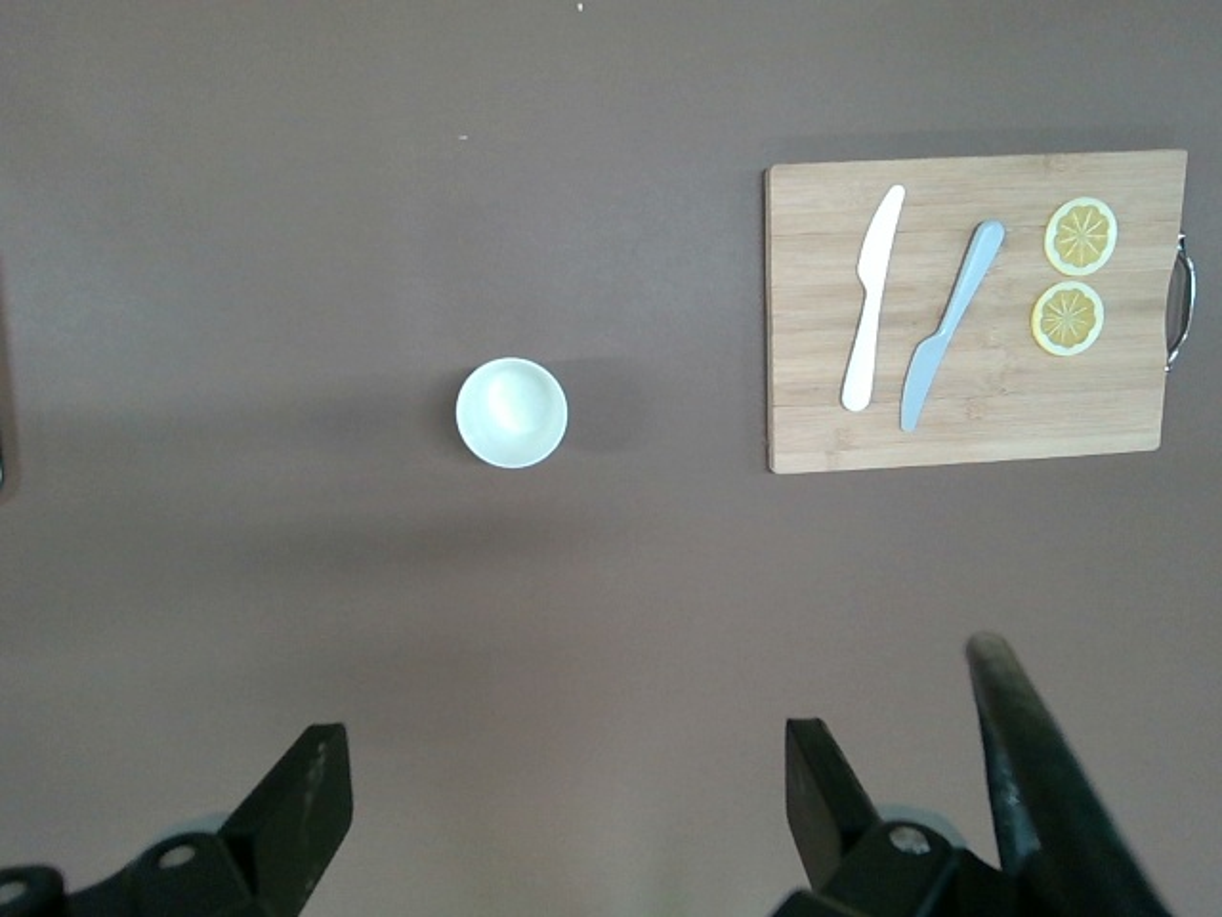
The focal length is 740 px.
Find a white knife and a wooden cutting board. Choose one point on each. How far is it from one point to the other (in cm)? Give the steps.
White knife: at (875, 249), depth ~ 56.6 cm
Wooden cutting board: at (1007, 400), depth ~ 59.7 cm
Difference in the image plane ~ 16.4 cm
Depth difference = 59.7 - 56.6 = 3.1 cm
Straight-line distance = sqrt(difference in the image plane**2 + depth difference**2) = sqrt(16.4**2 + 3.1**2) = 16.7 cm
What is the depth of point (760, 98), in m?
0.555
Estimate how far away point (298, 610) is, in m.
0.609
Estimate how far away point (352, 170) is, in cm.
54.9
